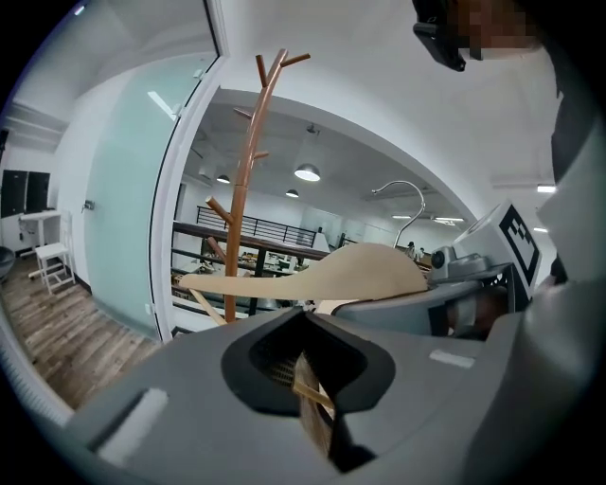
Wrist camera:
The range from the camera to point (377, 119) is 107.5 cm.
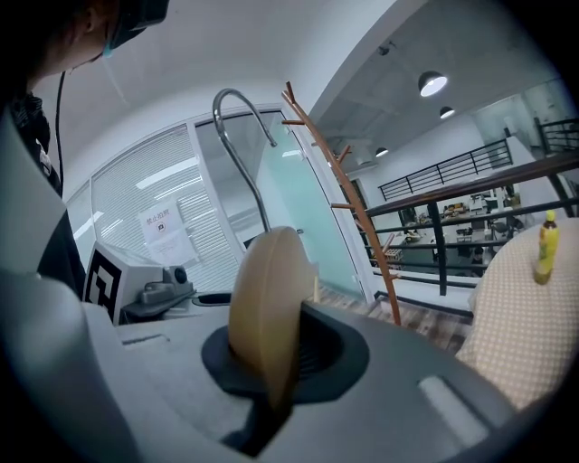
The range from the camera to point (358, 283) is 137.8 cm.
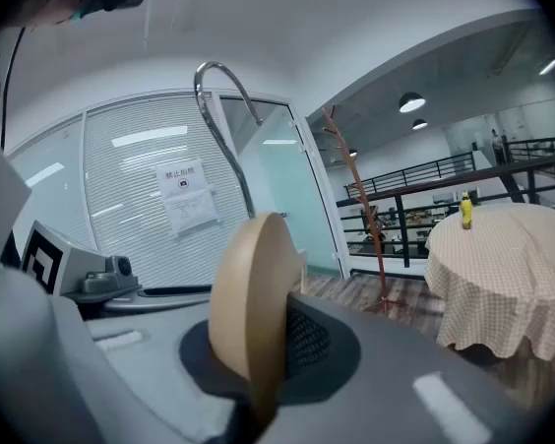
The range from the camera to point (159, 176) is 82.2 cm.
